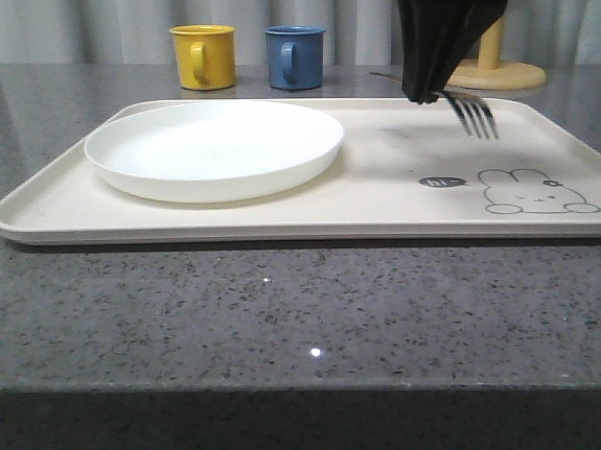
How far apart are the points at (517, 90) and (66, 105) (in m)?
0.660
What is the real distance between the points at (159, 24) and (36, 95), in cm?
22.4
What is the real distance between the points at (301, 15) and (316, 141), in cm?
39.0
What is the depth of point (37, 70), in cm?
77.5
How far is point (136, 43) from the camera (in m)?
0.762
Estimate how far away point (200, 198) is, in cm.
30.4
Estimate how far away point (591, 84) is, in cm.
78.3
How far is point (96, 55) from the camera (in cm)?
83.5
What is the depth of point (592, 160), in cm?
36.2
